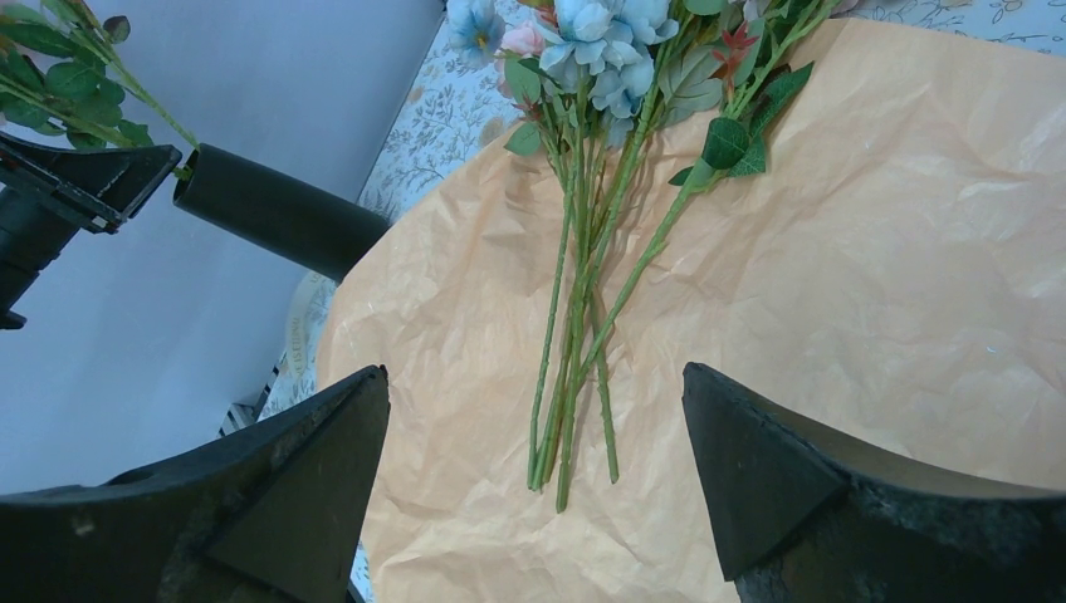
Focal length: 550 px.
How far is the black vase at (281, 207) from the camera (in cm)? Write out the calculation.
Actual size ≈ 8.2 cm
Edges: (264, 248), (294, 179)
Apparent size = √((294 − 264)² + (248 − 179)²) = 75 px
Depth = focal length × actual size ÷ apparent size = 550 × 8.2 ÷ 75 = 60.1 cm
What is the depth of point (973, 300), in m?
0.23
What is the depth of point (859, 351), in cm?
25.9
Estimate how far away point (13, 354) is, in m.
0.65
